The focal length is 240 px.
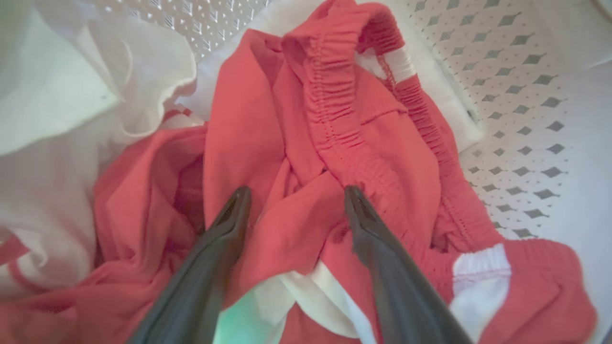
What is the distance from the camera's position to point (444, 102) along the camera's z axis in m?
0.171

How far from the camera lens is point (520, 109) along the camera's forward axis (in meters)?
0.137

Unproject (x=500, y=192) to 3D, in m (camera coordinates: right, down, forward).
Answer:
(0.130, 0.019, 0.149)

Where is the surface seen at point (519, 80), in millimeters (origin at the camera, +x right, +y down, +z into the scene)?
(125, -49, 129)

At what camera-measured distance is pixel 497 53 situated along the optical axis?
12.9cm

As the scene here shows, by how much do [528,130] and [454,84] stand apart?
53 mm

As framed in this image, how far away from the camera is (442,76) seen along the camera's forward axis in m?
0.163

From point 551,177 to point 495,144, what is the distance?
0.040m

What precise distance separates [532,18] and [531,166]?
82 millimetres

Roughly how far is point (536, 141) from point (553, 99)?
0.026 m

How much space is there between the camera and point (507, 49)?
124mm

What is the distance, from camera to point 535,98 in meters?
0.128

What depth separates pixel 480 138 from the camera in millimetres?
168

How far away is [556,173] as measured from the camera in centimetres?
12.3

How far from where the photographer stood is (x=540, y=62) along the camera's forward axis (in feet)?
0.380

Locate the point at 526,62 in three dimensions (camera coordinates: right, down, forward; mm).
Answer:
(122, -56, 121)

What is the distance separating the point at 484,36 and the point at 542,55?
0.030 metres
